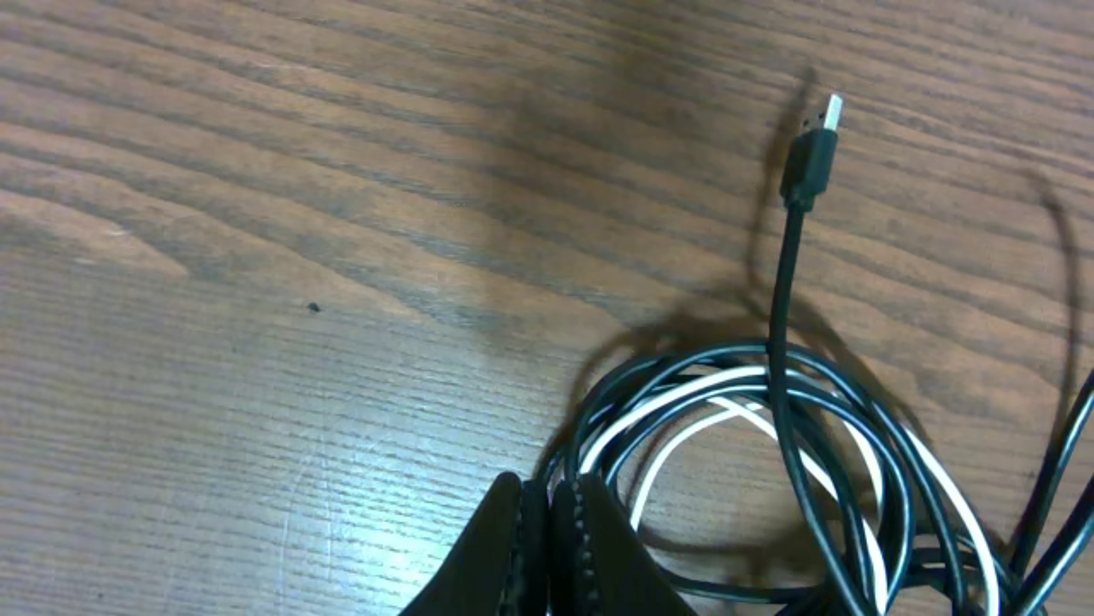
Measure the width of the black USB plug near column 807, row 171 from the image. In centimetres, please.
1.3
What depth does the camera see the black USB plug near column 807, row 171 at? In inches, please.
6.2
